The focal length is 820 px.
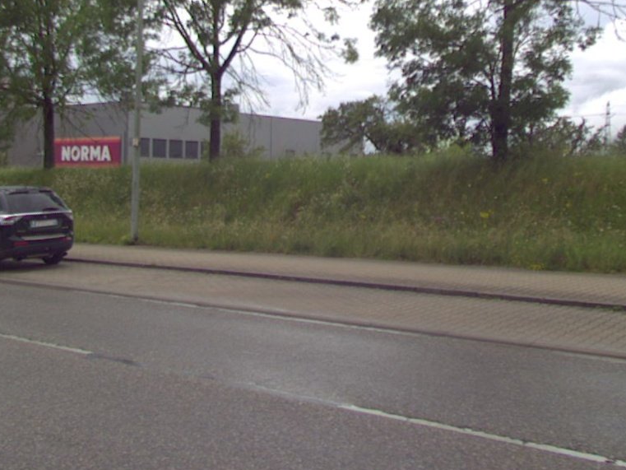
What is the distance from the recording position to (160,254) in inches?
745

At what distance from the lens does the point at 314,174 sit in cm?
2216

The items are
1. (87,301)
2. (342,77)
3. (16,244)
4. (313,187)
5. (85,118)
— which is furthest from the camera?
(85,118)

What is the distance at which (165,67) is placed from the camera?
81.9 ft

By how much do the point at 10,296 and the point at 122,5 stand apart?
521 inches

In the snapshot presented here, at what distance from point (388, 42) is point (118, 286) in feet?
29.8

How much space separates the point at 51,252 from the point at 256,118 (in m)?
10.8

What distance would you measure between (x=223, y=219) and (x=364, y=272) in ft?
28.0

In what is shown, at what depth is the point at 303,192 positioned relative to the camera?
21.9 meters

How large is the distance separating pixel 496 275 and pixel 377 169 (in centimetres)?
863

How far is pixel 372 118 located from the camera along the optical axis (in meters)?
61.5

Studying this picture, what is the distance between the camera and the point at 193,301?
468 inches

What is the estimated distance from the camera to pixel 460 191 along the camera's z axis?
63.4 feet

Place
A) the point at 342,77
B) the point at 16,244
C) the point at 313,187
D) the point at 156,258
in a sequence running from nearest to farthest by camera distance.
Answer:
1. the point at 16,244
2. the point at 156,258
3. the point at 313,187
4. the point at 342,77

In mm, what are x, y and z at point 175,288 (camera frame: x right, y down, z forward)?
(-2222, 837, 13337)

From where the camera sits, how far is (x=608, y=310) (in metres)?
10.4

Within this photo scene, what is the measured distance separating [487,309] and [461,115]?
9.56 m

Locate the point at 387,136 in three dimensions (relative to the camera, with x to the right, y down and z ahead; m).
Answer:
(5.45, -7.08, 59.84)

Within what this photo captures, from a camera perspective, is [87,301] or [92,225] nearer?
[87,301]

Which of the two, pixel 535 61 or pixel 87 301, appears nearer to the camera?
pixel 87 301

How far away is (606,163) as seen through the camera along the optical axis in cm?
1859

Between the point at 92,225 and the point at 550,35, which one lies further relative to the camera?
the point at 92,225

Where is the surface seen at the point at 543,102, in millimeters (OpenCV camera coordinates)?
(5173, -2894, 18383)
